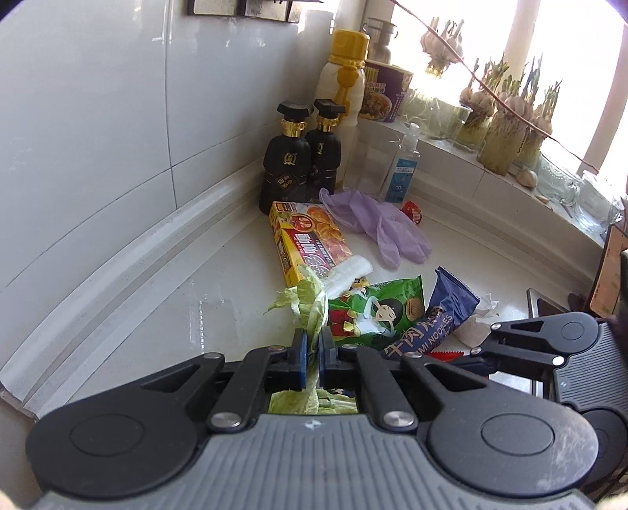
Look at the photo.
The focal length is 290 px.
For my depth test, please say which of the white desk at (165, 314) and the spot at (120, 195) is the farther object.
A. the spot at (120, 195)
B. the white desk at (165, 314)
B.
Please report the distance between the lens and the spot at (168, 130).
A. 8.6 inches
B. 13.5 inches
A.
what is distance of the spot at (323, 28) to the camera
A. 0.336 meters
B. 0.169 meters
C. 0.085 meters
A.
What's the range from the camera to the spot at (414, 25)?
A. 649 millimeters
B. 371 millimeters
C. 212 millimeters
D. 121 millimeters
B.
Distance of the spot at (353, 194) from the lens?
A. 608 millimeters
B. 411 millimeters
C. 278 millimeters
B.
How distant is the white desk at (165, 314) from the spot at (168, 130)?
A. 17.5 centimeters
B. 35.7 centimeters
A.
